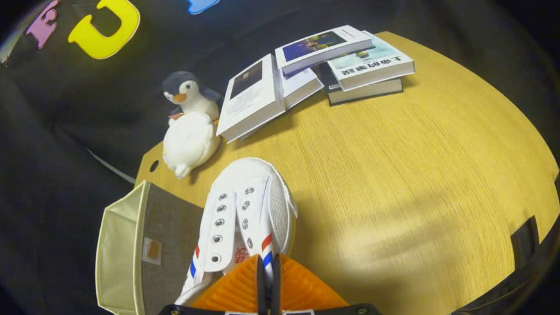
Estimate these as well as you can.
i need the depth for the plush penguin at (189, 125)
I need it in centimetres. 48.0cm
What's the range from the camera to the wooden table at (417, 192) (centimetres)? 25.9cm
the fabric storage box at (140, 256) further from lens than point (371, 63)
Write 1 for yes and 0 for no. 0
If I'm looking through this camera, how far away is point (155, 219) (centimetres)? 26.1cm
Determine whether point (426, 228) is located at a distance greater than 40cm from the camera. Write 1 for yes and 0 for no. 0
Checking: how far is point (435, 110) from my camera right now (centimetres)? 30.7cm
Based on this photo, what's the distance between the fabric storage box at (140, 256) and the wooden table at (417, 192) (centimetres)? 39.7cm
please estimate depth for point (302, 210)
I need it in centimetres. 33.2cm
